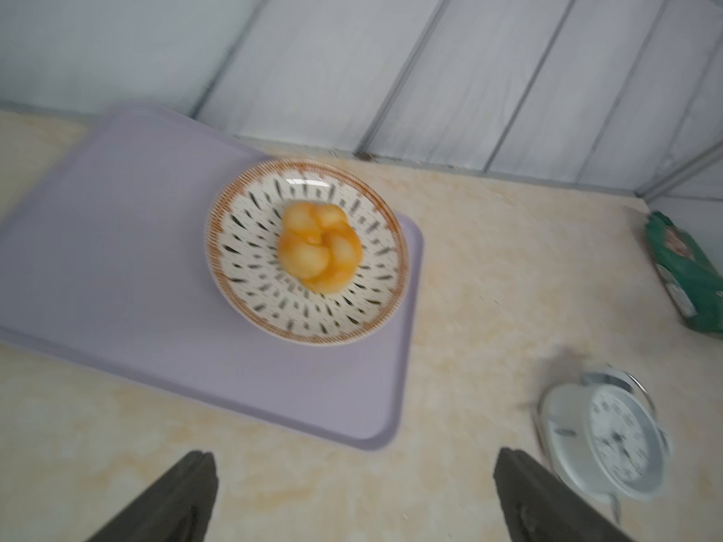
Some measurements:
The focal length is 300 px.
The camera sees the spot at x=133, y=405 at a depth of 0.218 meters.
The camera sees the spot at x=585, y=417 at a depth of 0.322 meters.
The camera sees the spot at x=640, y=268 at a depth of 0.557 meters.
